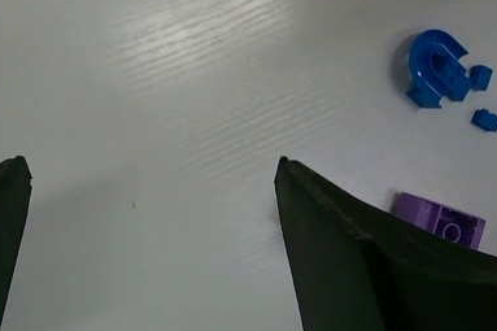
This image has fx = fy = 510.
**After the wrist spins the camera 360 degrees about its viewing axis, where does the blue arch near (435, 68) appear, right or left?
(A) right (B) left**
(A) right

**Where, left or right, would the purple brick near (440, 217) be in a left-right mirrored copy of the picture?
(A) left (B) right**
(A) left

